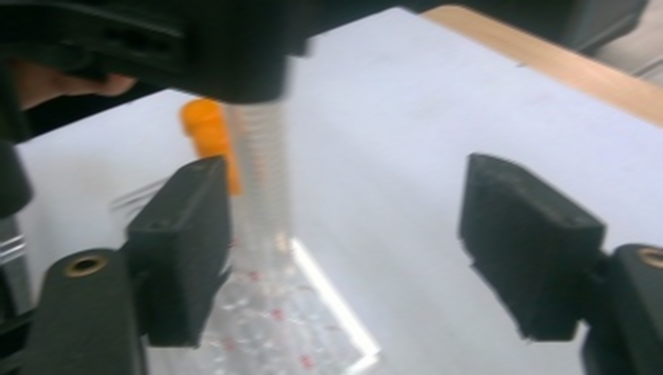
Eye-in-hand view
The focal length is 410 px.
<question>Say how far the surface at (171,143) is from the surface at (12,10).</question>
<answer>around 317 mm</answer>
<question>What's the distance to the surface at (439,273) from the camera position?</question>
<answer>around 270 mm</answer>
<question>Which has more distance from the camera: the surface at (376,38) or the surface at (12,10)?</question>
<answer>the surface at (376,38)</answer>
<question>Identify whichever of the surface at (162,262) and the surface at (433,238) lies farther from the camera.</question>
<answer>the surface at (433,238)</answer>
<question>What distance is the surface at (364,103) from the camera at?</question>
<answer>around 406 mm</answer>
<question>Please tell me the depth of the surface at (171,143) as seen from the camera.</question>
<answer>around 370 mm</answer>
